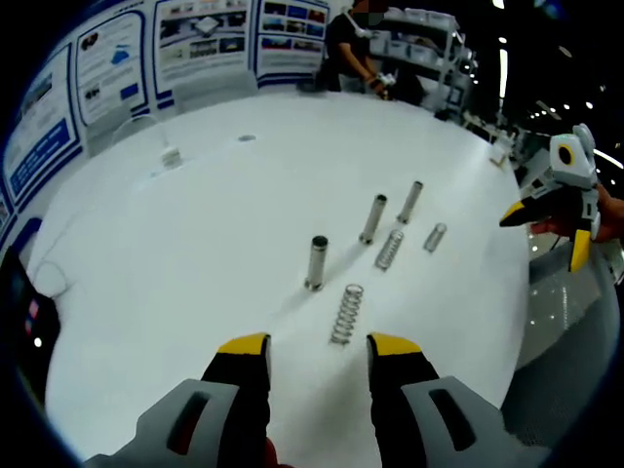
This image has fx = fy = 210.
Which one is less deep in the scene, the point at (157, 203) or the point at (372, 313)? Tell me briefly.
the point at (372, 313)

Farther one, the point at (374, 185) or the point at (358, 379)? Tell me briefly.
Farther: the point at (374, 185)

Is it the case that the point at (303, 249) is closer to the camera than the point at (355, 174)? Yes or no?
yes

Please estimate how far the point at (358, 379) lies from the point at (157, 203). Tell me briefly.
About 327mm.

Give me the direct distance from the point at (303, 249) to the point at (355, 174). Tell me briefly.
Around 178mm.

